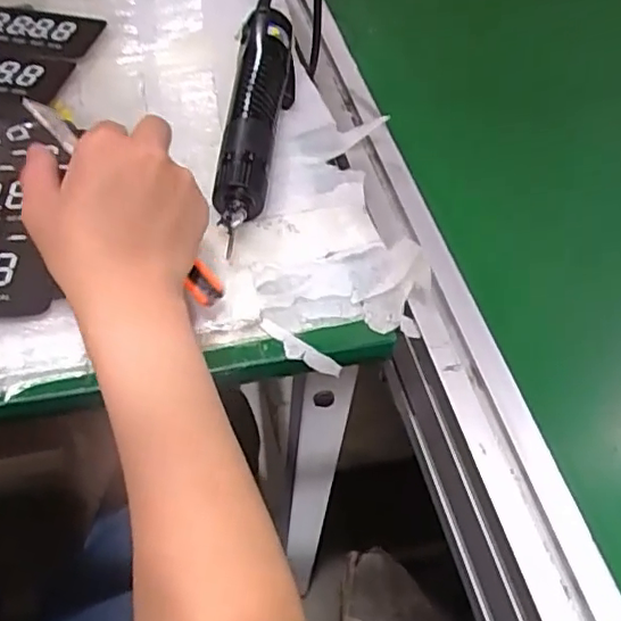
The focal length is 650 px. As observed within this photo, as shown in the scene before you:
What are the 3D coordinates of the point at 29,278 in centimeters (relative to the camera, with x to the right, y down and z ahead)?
(-16.2, -1.9, 36.9)

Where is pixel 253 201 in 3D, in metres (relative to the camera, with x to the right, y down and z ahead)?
(-0.035, -0.066, 0.393)

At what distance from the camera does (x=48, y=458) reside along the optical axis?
40.35 inches

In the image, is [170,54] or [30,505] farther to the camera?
[30,505]

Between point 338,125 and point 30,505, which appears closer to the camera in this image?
point 338,125

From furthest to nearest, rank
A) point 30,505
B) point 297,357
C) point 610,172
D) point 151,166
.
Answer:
1. point 610,172
2. point 30,505
3. point 297,357
4. point 151,166

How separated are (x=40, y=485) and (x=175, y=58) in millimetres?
781

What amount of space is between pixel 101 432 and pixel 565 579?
2.473 ft

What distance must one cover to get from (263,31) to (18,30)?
0.196 meters

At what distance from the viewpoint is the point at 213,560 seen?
262mm

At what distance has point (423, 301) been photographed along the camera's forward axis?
1.304 feet

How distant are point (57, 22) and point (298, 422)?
0.373 metres

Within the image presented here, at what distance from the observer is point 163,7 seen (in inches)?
21.49

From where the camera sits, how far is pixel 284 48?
482 mm

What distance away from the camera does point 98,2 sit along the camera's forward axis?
1.752 feet

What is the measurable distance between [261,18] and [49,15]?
174 mm

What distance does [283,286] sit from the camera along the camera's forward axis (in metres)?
0.384

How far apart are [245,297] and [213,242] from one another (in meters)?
0.045

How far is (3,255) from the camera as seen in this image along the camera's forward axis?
1.229 ft

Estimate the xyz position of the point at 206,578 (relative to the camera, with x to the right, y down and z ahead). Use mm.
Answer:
(-42, 108, 256)

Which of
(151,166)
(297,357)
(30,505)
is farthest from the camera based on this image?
(30,505)

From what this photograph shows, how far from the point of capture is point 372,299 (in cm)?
38.0
